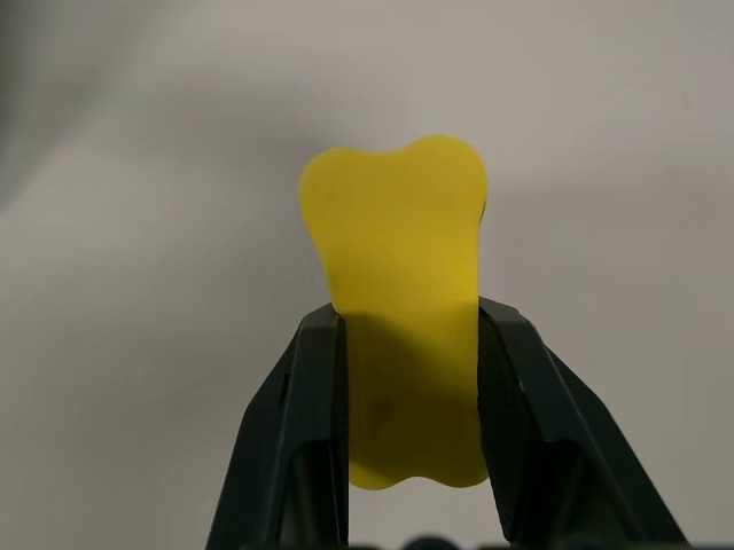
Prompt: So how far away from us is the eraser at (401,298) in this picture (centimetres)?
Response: about 8.6 cm

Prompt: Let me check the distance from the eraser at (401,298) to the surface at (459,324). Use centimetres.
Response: about 1.2 cm

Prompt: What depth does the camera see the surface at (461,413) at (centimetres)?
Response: about 8.6 cm

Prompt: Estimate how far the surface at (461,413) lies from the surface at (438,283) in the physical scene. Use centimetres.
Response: about 2.5 cm

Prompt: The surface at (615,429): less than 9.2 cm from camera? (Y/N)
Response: Y

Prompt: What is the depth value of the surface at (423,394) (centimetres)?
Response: about 8.7 cm

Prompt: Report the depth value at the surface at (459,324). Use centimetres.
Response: about 8.6 cm

